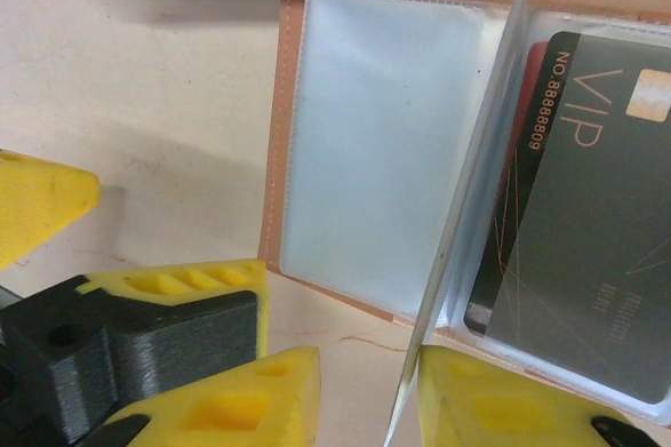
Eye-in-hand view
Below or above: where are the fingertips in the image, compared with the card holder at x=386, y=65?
below
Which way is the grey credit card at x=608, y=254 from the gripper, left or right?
right
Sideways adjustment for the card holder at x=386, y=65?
right: 5 mm
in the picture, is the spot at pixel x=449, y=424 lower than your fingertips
yes
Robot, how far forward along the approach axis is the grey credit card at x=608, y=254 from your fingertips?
29 mm
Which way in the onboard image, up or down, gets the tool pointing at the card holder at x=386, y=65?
up
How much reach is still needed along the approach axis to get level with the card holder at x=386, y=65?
70 mm
